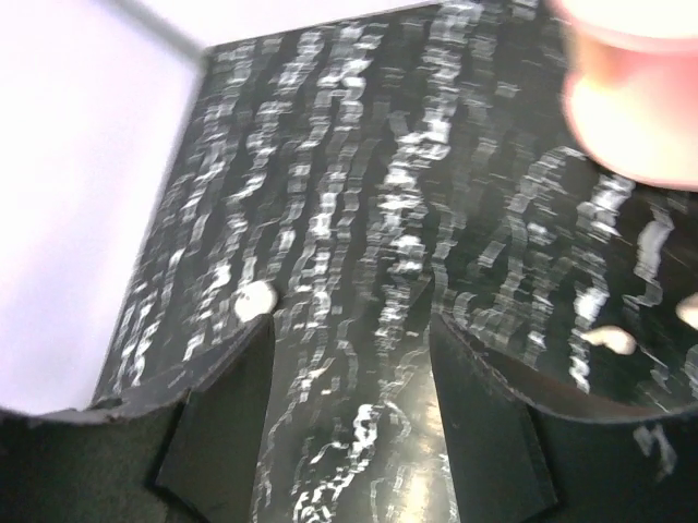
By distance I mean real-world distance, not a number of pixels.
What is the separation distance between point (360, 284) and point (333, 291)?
0.039 m

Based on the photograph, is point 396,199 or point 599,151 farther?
point 396,199

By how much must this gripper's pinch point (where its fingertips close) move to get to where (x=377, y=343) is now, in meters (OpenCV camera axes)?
(0.029, 0.066, 0.322)

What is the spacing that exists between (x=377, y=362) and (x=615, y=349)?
0.741 ft

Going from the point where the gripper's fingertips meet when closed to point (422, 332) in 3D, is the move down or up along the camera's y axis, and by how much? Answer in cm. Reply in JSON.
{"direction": "down", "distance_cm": 5.0}

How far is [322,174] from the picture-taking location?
57.7 centimetres

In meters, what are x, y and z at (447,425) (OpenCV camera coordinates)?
(0.026, 0.044, 0.119)

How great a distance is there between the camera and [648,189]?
36.6 cm

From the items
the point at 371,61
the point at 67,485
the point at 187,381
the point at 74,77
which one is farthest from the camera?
the point at 74,77

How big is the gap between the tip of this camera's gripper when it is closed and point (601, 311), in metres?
0.304

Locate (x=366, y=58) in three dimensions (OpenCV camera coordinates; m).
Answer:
(0.019, -0.285, 0.583)

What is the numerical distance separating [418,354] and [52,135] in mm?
659

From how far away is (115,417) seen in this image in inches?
2.40

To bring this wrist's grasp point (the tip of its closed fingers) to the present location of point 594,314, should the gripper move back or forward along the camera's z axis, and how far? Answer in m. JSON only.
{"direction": "forward", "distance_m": 0.217}

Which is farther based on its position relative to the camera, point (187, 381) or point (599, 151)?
point (599, 151)

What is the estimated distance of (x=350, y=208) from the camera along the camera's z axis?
21.14 inches

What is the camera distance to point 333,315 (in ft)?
1.682

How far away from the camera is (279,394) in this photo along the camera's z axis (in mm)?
527

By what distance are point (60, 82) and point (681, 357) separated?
0.866 meters

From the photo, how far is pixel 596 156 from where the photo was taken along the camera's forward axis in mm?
373

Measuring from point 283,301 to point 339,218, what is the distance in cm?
13.1

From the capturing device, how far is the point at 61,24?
649mm

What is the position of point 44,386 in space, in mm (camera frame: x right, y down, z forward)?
(-530, 206, 724)

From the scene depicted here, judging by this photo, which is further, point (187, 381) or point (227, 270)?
point (227, 270)

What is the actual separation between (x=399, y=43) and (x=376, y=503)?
1.808ft

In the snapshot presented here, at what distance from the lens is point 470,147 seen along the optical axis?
467mm

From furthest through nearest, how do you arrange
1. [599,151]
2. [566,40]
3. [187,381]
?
[566,40]
[599,151]
[187,381]
